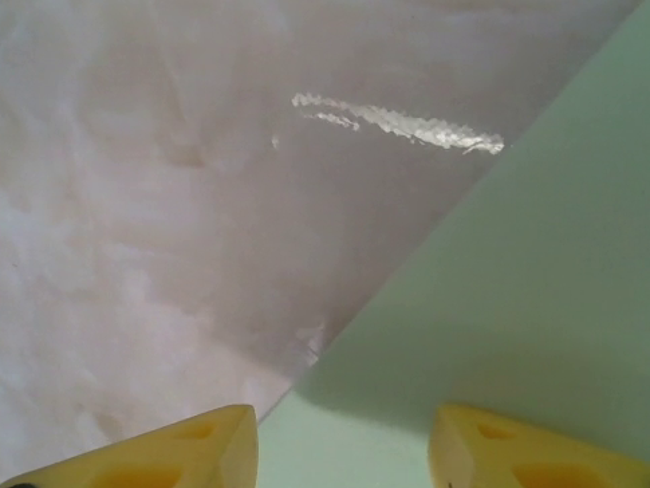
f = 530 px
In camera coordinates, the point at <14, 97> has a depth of 4.9 inches.
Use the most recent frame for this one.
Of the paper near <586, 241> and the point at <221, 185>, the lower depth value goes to the paper near <586, 241>.
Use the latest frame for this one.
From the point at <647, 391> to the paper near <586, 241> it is 0.9 inches.
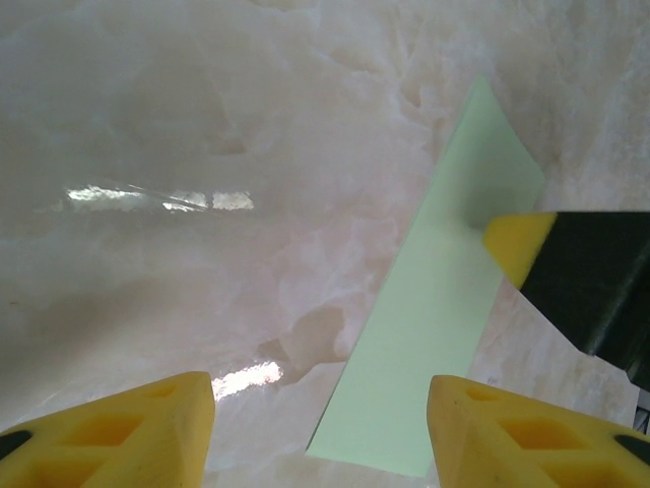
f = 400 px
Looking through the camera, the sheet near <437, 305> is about 8.0 inches away.
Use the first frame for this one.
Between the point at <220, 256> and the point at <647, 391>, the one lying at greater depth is the point at <220, 256>.
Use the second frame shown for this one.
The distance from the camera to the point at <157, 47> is 4.1 inches.
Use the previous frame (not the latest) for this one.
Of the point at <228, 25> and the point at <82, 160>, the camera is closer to the point at <228, 25>.
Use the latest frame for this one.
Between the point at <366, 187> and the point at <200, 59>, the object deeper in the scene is the point at <366, 187>.
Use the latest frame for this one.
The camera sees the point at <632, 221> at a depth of 5.2 inches.
